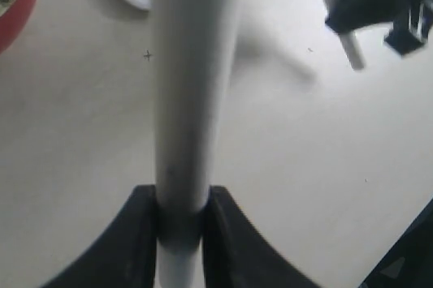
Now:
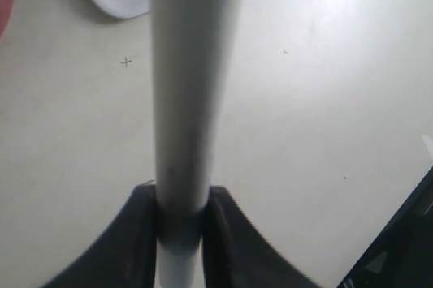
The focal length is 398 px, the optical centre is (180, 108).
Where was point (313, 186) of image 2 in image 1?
[333, 188]
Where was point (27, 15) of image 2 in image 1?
[50, 3]
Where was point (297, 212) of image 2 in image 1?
[316, 214]
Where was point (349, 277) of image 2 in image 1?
[364, 282]
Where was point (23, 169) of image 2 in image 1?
[43, 161]
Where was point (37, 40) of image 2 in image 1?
[60, 30]
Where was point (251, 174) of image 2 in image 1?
[271, 174]
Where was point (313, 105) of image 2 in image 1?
[337, 105]
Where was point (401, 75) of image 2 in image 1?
[427, 76]
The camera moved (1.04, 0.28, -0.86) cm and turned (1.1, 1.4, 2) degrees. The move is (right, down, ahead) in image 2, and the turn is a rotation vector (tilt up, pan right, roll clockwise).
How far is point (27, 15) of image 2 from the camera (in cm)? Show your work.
Match in image 1: (50, 3)
Lens distortion: small
Corrected for the turn = (50, 3) rotated by (-1.1, -1.4, -2) degrees = (36, 15)
Disparity in x = 36 - 27 = 9 px, too small to triangulate
Estimated depth ≈ 31.2 cm
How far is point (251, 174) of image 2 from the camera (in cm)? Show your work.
Match in image 1: (271, 174)
Lens distortion: small
Corrected for the turn = (271, 174) rotated by (-1.1, -1.4, -2) degrees = (263, 178)
Disparity in x = 263 - 251 = 12 px
Pixels from centre = 263 - 180 = 83 px
Depth = (focal length · move right - pixels from centre · move ahead) / disparity = (398 · 1.04 - 83 · (-0.86)) / 12 = (413.92 - (-71.38)) / 12 = 485.3 / 12 = 40.4 cm
